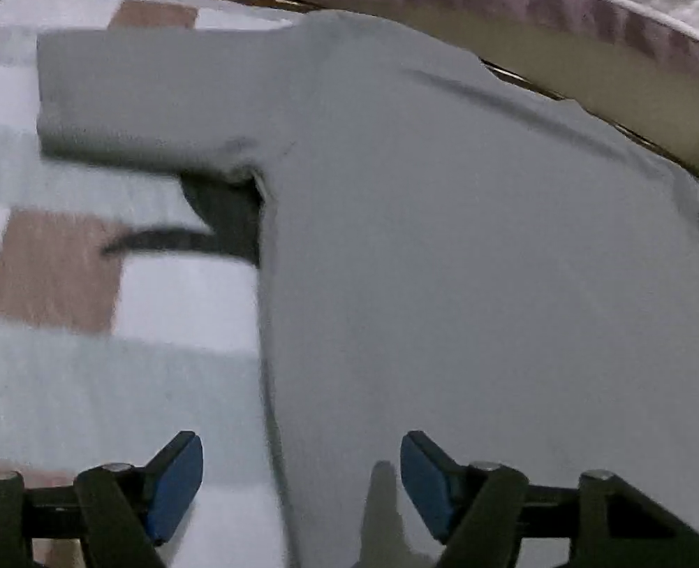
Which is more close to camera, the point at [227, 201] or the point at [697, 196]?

The point at [227, 201]

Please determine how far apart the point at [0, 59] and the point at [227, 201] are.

~0.215 metres

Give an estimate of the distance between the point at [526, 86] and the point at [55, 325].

~0.530 metres

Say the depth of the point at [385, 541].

~0.199 metres

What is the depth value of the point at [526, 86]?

~0.538 metres

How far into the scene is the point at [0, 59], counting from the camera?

~0.286 metres

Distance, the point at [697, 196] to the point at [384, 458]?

~0.522 metres

